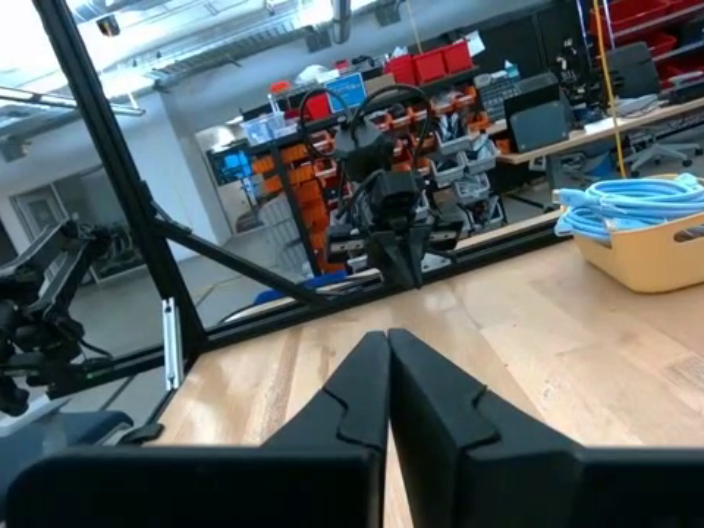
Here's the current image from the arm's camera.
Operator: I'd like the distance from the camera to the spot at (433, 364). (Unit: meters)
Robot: About 0.085 m
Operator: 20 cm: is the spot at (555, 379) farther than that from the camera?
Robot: Yes
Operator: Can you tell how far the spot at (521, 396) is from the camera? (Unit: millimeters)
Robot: About 420 mm
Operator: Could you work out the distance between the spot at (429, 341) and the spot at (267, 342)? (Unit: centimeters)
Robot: About 28.2 cm
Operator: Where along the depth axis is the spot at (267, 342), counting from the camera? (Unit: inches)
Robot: About 29.3 in
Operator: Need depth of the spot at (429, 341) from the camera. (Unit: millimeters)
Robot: About 578 mm
